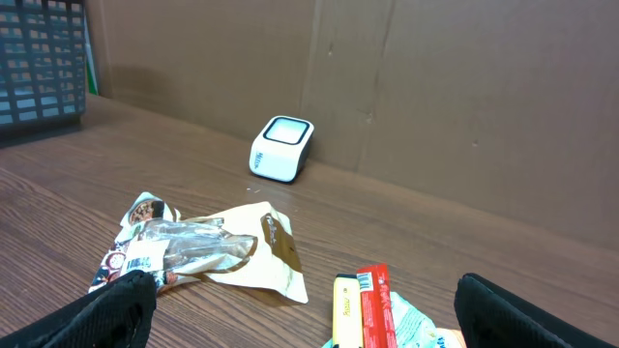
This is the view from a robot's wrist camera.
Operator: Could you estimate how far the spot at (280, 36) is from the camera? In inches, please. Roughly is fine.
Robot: The camera is 25 inches from the spot at (280, 36).
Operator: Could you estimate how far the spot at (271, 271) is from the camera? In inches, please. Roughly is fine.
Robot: The camera is 13 inches from the spot at (271, 271).
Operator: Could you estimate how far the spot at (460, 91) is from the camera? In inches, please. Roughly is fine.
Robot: The camera is 21 inches from the spot at (460, 91).
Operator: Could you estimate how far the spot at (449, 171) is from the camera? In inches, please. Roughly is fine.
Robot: The camera is 23 inches from the spot at (449, 171).
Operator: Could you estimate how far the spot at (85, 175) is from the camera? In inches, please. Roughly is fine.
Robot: The camera is 20 inches from the spot at (85, 175).
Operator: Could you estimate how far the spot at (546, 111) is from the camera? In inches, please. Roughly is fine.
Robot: The camera is 19 inches from the spot at (546, 111).
